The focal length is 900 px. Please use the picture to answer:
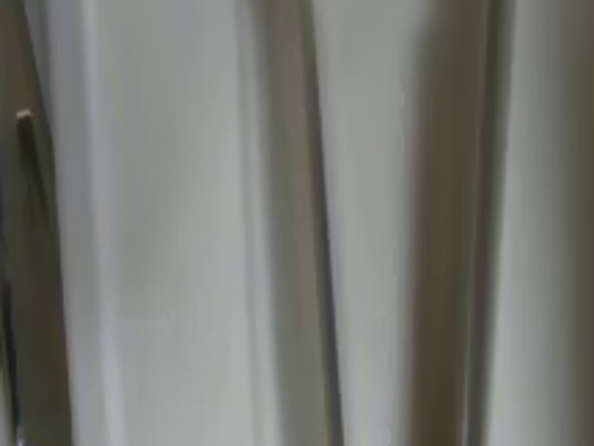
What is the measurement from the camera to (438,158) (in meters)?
0.163

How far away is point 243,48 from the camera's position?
16.1 cm

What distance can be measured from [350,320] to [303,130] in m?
0.036

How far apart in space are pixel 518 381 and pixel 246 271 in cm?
5.4

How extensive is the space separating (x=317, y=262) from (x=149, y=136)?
0.041m

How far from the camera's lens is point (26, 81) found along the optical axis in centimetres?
17.8

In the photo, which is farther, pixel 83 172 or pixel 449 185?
pixel 449 185

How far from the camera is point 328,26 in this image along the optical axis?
166 mm

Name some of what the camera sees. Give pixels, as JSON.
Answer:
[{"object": "clear plastic utensil", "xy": [317, 213]}]

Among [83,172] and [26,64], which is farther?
[26,64]

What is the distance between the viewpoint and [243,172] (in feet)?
0.526

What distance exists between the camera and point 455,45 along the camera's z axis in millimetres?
161

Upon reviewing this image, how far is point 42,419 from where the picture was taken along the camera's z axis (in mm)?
184

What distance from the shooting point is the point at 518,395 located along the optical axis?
0.529 feet

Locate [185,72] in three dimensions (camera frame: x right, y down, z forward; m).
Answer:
(-0.017, -0.023, 0.149)

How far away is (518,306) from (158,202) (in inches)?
2.60

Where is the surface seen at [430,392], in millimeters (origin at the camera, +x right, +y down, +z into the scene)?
(25, 32, 165)
